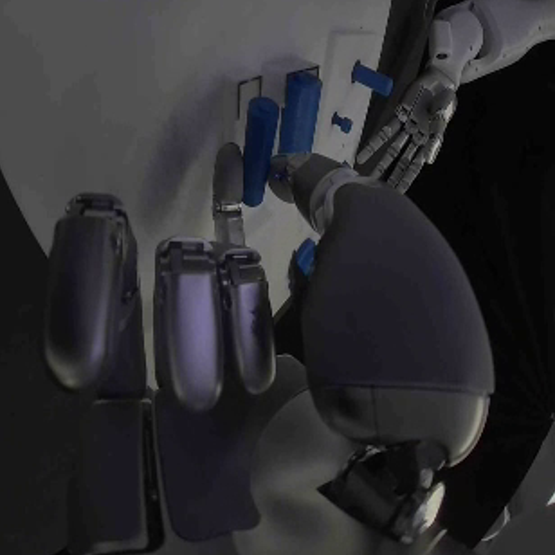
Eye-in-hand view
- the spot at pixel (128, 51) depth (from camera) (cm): 7.0
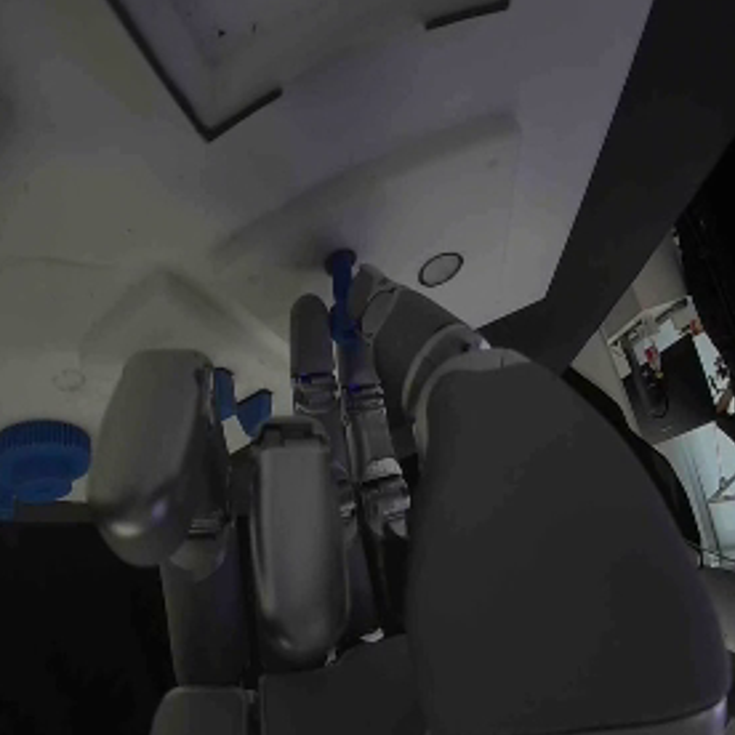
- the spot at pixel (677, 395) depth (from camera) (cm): 122.8
